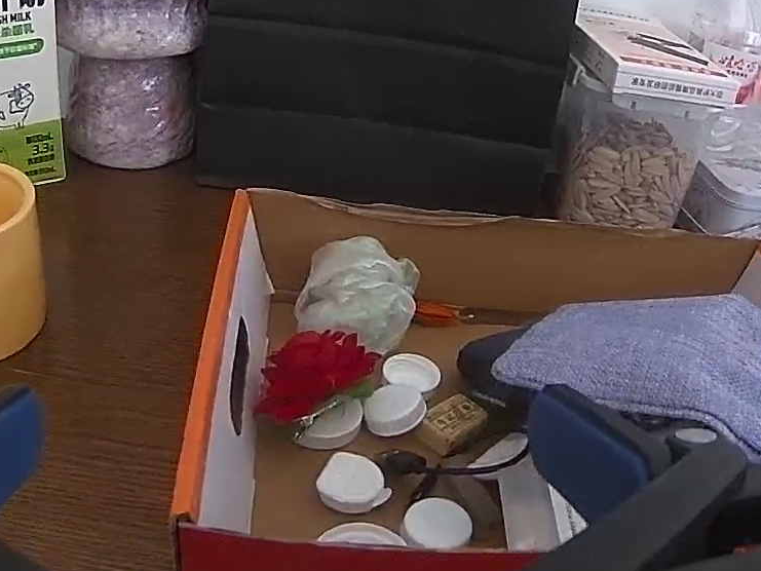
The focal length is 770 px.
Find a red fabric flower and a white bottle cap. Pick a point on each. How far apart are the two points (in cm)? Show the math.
Red fabric flower: pixel (311, 368), depth: about 32.9 cm
White bottle cap: pixel (436, 525), depth: about 29.2 cm
Difference in the image plane: about 7.9 cm
Depth difference = 32.9 - 29.2 = 3.7 cm
Straight-line distance = sqrt(difference in the image plane^2 + depth difference^2) = sqrt(7.9^2 + 3.7^2) = 8.7 cm
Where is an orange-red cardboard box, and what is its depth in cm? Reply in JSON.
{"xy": [534, 270], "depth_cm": 42.8}
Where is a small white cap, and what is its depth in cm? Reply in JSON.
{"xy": [396, 409], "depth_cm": 35.3}
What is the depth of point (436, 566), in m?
0.215
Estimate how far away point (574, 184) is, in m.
0.541
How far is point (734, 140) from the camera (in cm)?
57.1
